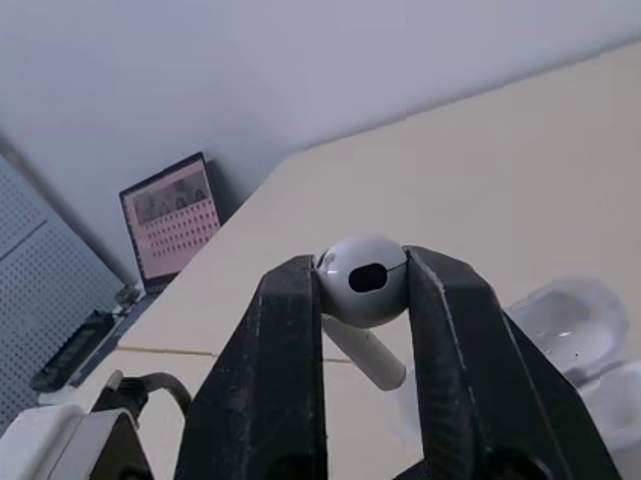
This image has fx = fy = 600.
* **the white earbud camera range:** 9.8 cm
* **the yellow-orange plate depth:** No yellow-orange plate in view
